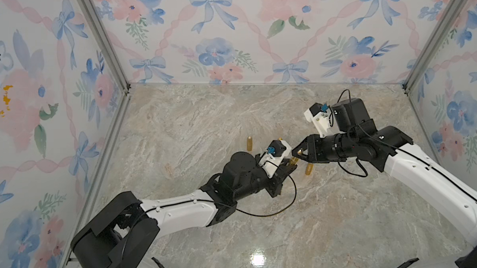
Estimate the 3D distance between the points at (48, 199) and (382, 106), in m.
1.160
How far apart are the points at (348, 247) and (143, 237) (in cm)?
62.1
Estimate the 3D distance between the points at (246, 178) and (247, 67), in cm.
64.4
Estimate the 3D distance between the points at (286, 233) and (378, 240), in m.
0.263
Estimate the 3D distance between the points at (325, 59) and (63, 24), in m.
0.899
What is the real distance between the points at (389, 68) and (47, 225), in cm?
127.4
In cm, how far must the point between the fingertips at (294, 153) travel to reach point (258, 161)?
10.4
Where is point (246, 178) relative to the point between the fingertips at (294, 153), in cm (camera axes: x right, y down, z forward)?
-12.8, 3.9, -13.6
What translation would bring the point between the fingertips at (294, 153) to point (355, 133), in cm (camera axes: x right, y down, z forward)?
10.0, -6.3, -17.2
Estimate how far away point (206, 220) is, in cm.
61.0
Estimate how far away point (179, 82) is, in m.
1.258
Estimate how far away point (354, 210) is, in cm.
90.4
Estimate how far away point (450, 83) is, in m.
1.021
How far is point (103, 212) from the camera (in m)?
0.473
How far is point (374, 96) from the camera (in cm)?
120.6
